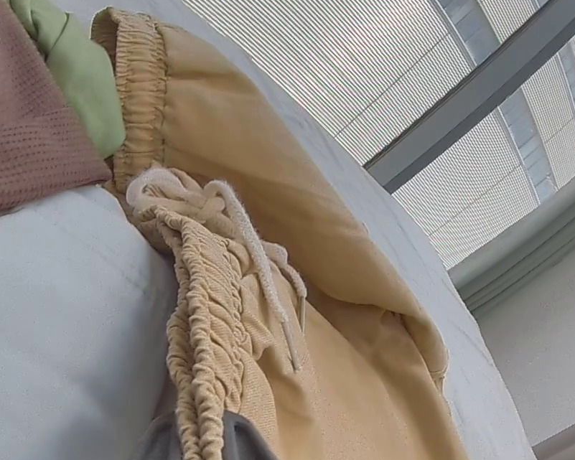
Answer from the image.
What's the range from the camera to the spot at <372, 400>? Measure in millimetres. 232
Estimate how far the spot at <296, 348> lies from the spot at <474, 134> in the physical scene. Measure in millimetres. 1581
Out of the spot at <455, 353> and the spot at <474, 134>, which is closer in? spot at <455, 353>
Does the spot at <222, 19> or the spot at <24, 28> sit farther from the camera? spot at <222, 19>
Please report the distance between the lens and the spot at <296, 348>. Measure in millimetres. 148
